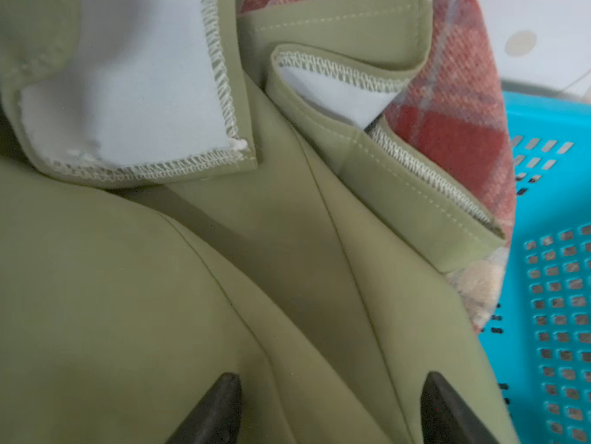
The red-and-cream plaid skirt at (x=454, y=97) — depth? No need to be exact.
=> Somewhere near 12 centimeters.
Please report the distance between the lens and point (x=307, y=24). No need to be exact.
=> Looks like 12 centimeters.
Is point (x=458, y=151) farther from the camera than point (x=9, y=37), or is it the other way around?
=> Point (x=458, y=151) is the farther one.
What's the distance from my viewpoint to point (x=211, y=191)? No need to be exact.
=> 13 centimeters or so.
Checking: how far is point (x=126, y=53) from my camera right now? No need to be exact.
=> I'd estimate 11 centimeters.
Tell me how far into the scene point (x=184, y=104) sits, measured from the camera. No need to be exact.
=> Somewhere near 12 centimeters.
